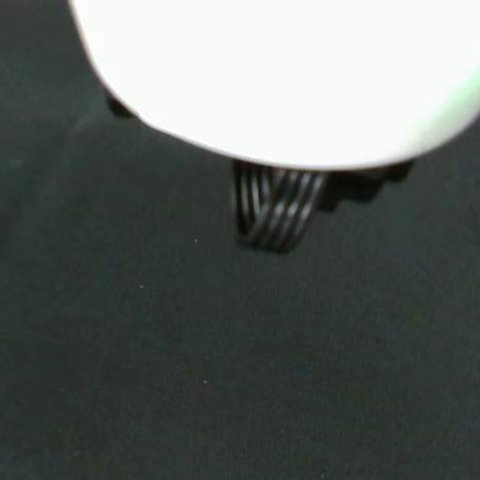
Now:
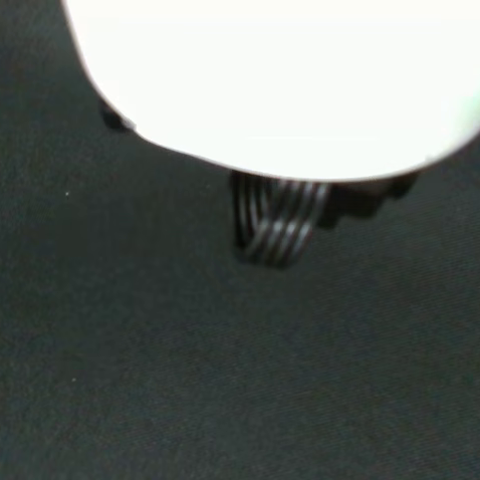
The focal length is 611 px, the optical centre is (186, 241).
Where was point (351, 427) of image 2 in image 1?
[442, 427]
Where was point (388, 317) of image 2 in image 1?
[466, 338]
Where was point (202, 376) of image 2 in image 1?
[313, 385]
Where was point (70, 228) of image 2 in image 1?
[201, 270]
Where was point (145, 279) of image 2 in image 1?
[262, 309]
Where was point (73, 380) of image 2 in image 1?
[206, 388]
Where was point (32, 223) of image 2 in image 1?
[171, 267]
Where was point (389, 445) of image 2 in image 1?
[475, 441]
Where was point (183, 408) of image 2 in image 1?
[298, 411]
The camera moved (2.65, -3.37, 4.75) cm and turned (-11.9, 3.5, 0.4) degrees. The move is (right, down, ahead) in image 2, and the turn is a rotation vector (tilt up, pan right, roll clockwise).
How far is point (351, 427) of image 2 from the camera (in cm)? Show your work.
Match in image 1: (442, 427)
Lens distortion: small
Without the rotation = (442, 427) rotated by (11.9, -3.5, -0.4) degrees = (391, 291)
Parallax in y = 291 - 427 = -136 px
Pixels from centre = 291 - 241 = 50 px
Depth = (focal length · move down - pixels from centre · move ahead) / parallax = (611 · (-3.37) - 50 · 4.75) / (-136) = (-2059.07 - 237.5) / (-136) = -2296.57 / (-136) = 16.9 cm
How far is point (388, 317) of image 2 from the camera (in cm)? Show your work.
Match in image 1: (466, 338)
Lens distortion: small
Without the rotation = (466, 338) rotated by (11.9, -3.5, -0.4) degrees = (419, 208)
Parallax in y = 208 - 317 = -109 px
Pixels from centre = 208 - 241 = -33 px
Depth = (focal length · move down - pixels from centre · move ahead) / parallax = (611 · (-3.37) - (-33) · 4.75) / (-109) = (-2059.07 - (-156.75)) / (-109) = -1902.32 / (-109) = 17.5 cm
